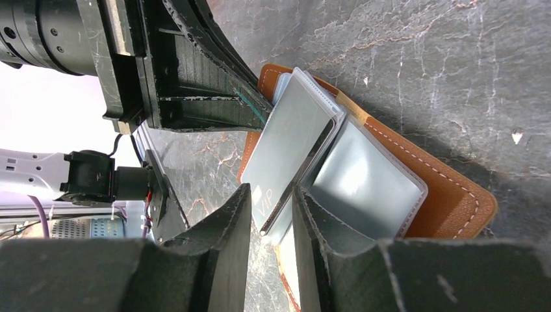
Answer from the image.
[request] What's the distance between the gripper's fingertips and the brown leather at (458, 209)? Tell me briefly.
[reply] 0.084 meters away.
